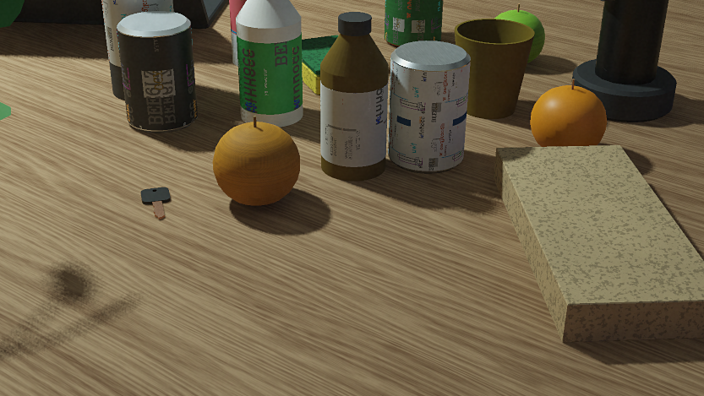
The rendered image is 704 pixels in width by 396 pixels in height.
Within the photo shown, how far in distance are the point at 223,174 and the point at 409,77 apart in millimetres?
191

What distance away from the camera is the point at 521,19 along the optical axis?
112.2 centimetres

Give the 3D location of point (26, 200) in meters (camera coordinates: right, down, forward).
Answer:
(-0.293, 0.002, 0.850)

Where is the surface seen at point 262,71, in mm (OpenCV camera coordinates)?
(-91, -129, 962)

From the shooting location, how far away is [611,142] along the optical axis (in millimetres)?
968

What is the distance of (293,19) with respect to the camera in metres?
0.954

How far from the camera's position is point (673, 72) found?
114.3cm

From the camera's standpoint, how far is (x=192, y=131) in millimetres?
983

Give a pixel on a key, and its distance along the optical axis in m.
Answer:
[155, 199], 0.847 m

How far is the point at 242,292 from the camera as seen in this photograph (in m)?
0.725

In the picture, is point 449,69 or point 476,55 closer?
point 449,69

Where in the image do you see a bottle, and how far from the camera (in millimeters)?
(353, 102), 849 millimeters

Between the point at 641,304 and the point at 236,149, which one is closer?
the point at 641,304

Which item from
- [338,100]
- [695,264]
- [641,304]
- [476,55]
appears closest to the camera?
[641,304]

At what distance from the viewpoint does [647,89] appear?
3.288 feet

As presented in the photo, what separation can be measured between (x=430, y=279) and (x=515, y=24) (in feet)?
1.298

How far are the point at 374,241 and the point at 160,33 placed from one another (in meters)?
0.318

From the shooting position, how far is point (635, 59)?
0.998 m

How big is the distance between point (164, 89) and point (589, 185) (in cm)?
42.9

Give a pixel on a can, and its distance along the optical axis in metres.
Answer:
(158, 71), 0.942 metres
